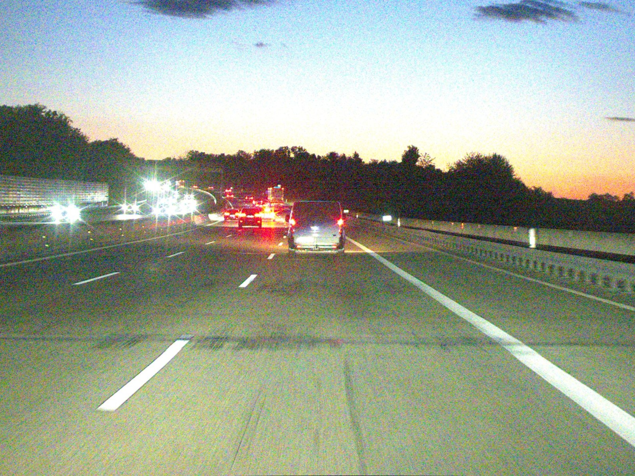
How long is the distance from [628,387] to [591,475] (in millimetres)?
4478

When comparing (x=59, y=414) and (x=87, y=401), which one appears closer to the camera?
(x=59, y=414)

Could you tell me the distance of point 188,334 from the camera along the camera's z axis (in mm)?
17140

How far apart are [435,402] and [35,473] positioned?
4.14 metres

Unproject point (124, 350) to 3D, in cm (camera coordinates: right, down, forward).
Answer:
(-214, 125, 1518)

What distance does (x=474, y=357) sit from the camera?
49.0 ft

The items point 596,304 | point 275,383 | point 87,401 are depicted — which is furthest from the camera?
point 596,304

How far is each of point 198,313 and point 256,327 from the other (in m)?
2.64

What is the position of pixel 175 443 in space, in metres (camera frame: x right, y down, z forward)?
(-0.97, 1.39, 9.27)

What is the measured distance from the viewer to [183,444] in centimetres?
918

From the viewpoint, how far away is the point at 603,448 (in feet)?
29.9

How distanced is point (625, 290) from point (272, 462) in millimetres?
19963

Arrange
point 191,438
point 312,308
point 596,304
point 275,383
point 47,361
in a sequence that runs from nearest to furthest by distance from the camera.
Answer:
point 191,438, point 275,383, point 47,361, point 312,308, point 596,304

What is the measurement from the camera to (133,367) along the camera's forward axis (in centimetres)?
1359

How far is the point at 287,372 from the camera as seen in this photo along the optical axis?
1338cm

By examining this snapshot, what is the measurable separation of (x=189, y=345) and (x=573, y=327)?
599 centimetres

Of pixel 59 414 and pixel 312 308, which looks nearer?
pixel 59 414

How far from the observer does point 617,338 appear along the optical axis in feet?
56.9

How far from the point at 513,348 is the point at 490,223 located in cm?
4165

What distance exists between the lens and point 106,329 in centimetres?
1771

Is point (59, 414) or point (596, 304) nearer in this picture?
point (59, 414)

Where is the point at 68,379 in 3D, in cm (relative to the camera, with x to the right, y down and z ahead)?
(-232, 130, 1267)

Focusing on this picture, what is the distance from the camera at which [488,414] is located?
35.4 feet
